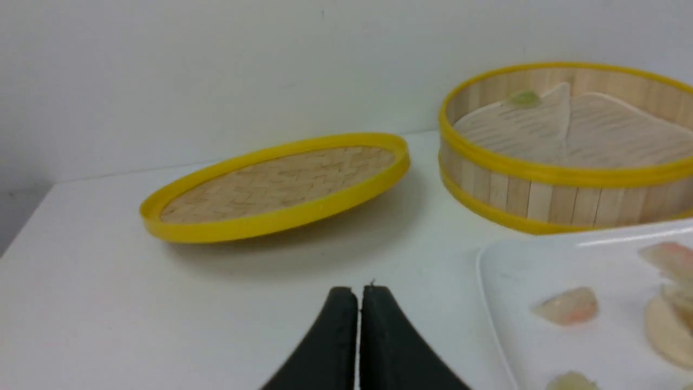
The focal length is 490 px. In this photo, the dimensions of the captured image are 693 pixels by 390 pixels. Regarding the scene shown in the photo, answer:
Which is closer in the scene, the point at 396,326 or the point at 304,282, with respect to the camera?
the point at 396,326

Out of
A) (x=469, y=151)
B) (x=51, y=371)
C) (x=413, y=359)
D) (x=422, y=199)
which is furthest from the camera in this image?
(x=422, y=199)

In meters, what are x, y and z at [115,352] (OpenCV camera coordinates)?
(-0.176, 0.114, 0.370)

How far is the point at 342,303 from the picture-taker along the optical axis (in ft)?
0.34

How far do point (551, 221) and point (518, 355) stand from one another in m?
0.15

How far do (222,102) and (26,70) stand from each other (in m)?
0.21

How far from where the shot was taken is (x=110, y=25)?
52.2 cm

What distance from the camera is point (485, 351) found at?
1.112 feet

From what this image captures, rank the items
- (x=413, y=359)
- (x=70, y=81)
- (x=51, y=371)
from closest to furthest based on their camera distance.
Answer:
(x=413, y=359) < (x=51, y=371) < (x=70, y=81)

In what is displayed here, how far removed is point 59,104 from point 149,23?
14.6cm

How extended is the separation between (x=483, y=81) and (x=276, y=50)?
24.9cm

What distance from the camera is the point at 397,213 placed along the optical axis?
49.2 cm

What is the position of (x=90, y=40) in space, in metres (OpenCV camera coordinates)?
(-0.278, -0.173, 0.527)

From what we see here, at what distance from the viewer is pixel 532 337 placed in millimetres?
341

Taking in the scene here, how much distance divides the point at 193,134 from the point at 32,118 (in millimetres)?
176

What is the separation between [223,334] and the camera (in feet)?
1.23

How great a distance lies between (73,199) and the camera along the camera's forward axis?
0.57 meters

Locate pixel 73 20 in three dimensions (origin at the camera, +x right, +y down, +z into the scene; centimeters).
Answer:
(-28.8, -18.9, 51.4)

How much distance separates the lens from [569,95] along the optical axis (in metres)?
0.60

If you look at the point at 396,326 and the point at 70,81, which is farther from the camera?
the point at 70,81

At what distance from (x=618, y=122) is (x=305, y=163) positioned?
35.3 cm

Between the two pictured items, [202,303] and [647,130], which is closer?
[202,303]

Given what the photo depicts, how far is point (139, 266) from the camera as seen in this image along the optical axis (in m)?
0.46
